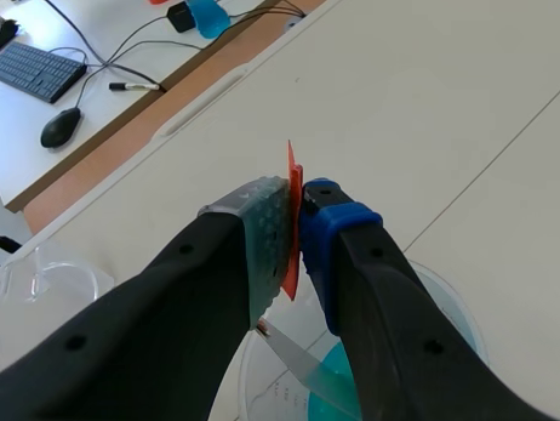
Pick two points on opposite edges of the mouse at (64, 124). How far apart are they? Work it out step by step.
Real size: about 9.6 cm
Edge pixels: (43, 146), (79, 110)
Apparent size = sqrt((79 - 43)^2 + (146 - 110)^2) = 51 px
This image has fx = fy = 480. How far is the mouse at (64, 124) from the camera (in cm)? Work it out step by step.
Distance = focal length * real size / apparent size = 480 * 9.6 / 51 = 90.4 cm
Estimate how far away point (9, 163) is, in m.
0.919
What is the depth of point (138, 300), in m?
0.072
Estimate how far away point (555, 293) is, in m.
0.255
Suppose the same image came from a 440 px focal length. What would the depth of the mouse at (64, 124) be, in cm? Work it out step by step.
Distance = focal length * real size / apparent size = 440 * 9.6 / 51 = 82.8 cm
